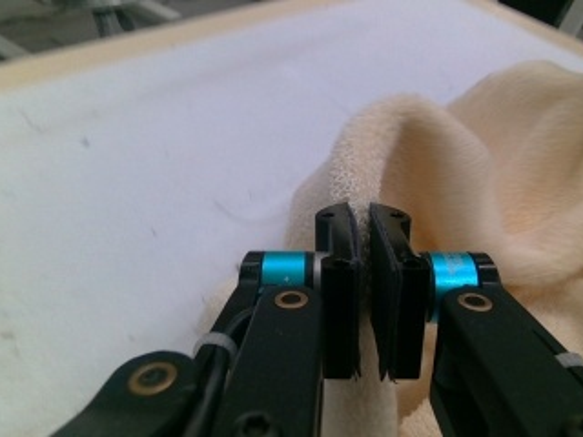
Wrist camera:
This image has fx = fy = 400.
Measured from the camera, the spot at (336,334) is 8.5 cm away.
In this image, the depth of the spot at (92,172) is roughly 27.2 cm.
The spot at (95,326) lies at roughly 20.2 cm from the camera.
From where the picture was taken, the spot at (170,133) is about 30.4 cm away.
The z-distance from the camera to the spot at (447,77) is 39.8 cm.
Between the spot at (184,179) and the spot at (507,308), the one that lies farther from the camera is the spot at (184,179).
